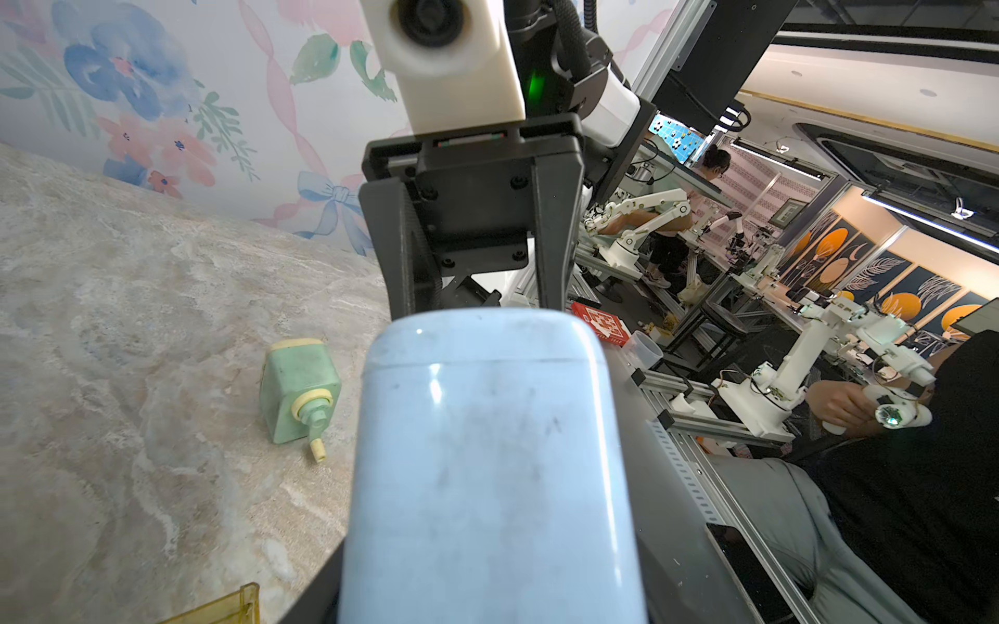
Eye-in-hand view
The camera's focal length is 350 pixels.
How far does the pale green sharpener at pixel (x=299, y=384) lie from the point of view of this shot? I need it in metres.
0.318 m

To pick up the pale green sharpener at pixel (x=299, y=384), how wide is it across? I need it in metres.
0.073 m

